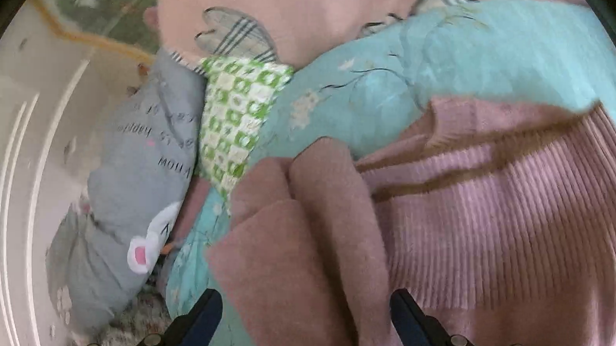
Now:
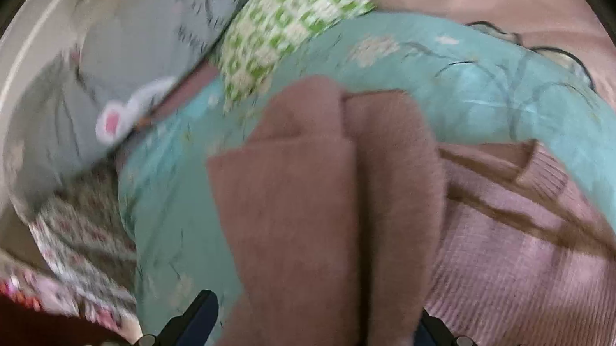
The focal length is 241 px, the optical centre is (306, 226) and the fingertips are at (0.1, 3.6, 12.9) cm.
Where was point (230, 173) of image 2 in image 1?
[221, 259]
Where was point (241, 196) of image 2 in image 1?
[232, 272]
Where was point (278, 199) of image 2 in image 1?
[251, 264]
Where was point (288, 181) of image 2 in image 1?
[256, 247]
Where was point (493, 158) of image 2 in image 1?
[405, 141]
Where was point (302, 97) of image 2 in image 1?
[253, 181]
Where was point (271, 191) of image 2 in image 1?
[246, 261]
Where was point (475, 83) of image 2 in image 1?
[377, 86]
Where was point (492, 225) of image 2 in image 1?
[427, 198]
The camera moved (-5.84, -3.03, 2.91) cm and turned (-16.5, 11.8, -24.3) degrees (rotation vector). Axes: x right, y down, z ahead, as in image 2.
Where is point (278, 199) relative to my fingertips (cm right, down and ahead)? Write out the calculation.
In image 1: (251, 264)
Lens distortion: small
With the camera's turn undone = (251, 264) rotated by (16.5, -11.8, 24.3) degrees = (199, 157)
Parallax in x = 199 - 278 = -79 px
Pixels from centre = 199 - 306 = -107 px
Depth = (focal length × move right - pixels from centre × move ahead) / parallax = (241 × (-5.84) - (-107) × 2.91) / (-79) = (-1407.44 - (-311.37)) / (-79) = -1096.07 / (-79) = 13.9 cm
Right of the camera = (x - centre x) × depth / focal length = (278 - 306) × 13.9 / 241 = -1.6 cm
Down from the camera = (y - centre y) × depth / focal length = (199 - 226) × 13.9 / 241 = -1.6 cm
Offset = (right, down, depth) - fingertips = (-1.6, -1.6, 13.9) - (0.1, 3.6, 12.9) = (-1.7, -5.2, 1.0) cm
If I closed now, would that point be between the fingertips? no
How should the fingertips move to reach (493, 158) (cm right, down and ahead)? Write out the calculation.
In image 1: (405, 141)
Lens distortion: too large to triangulate
Estimated depth ≈ 11.5 cm
Right of the camera ≈ 12.0 cm
Down from the camera ≈ -4.4 cm
Offset = (right, down, depth) - fingertips = (12.0, -4.4, 11.5) - (0.1, 3.6, 12.9) = (11.9, -8.0, -1.4) cm
If I closed now, would that point be between the fingertips? no
